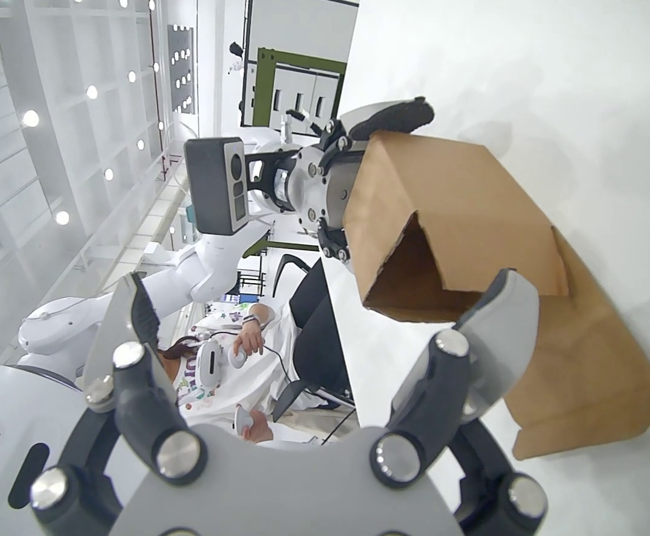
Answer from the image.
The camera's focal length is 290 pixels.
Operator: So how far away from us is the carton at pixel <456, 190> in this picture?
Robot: Maybe 15.5 centimetres.
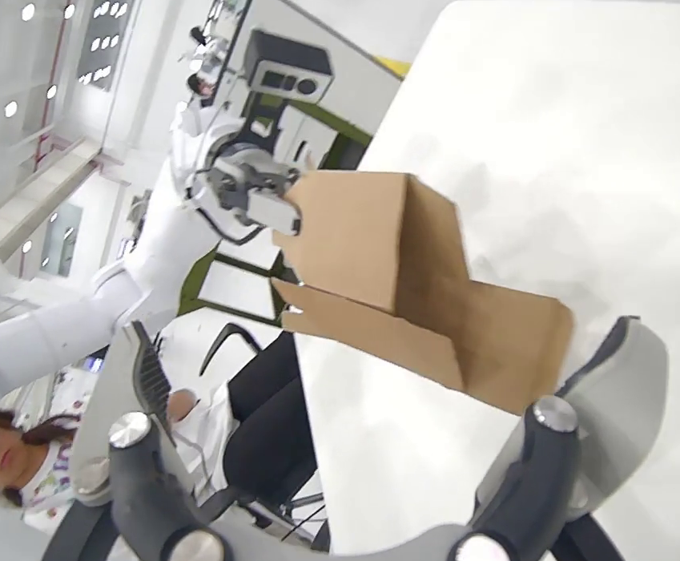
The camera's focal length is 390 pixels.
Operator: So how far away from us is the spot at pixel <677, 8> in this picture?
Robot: Maybe 25.1 centimetres.
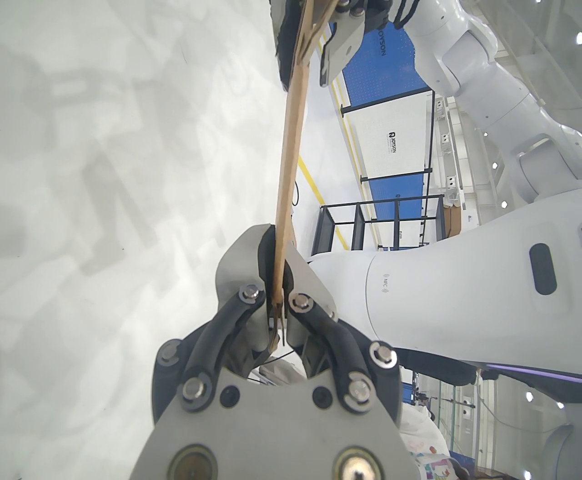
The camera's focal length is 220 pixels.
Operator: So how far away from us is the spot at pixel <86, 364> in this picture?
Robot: Maybe 16.9 centimetres.
